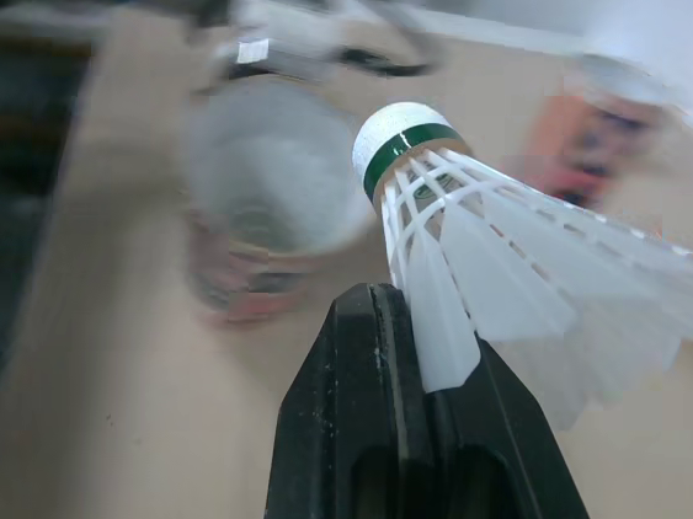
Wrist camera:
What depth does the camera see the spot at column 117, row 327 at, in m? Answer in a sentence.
The range from the camera to the spot at column 117, row 327 is 0.246 m.
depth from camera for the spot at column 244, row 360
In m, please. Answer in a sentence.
The camera is separated from the spot at column 244, row 360 by 0.247 m.
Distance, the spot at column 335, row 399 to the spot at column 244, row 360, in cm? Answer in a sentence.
The estimated distance from the spot at column 244, row 360 to the spot at column 335, row 399 is 19.6 cm.
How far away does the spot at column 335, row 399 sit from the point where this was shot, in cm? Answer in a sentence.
The spot at column 335, row 399 lies at roughly 6.1 cm from the camera.
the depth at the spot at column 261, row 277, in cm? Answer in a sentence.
In this image, the depth of the spot at column 261, row 277 is roughly 21.6 cm.
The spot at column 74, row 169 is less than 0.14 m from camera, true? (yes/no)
no
